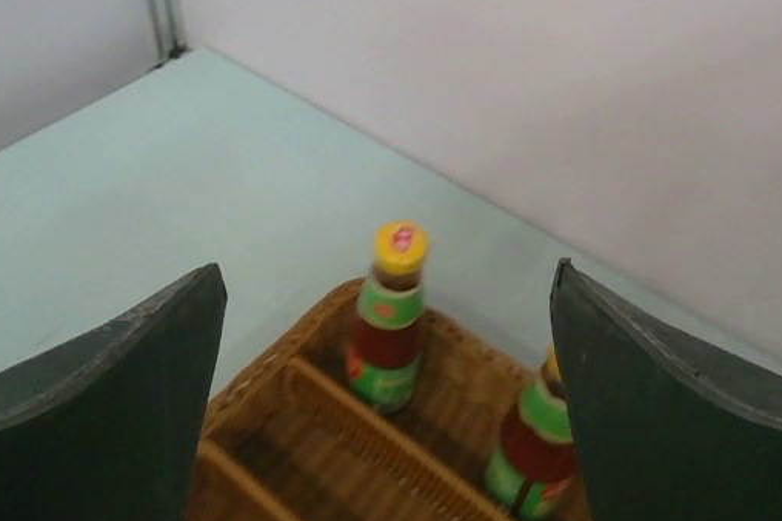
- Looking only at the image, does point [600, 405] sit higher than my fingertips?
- no
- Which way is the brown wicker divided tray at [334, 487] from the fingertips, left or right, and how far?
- 0.039 m to the left
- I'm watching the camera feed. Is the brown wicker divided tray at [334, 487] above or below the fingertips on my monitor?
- below
